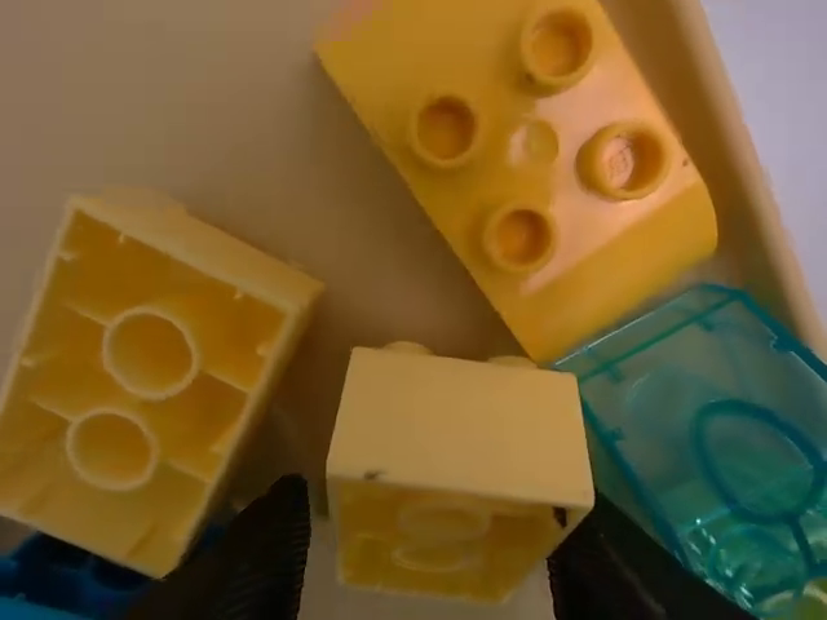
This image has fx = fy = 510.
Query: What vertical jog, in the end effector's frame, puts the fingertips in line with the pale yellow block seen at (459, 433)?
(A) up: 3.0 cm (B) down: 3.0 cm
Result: (A) up: 3.0 cm
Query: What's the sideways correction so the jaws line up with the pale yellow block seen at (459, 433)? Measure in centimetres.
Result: right: 0.4 cm
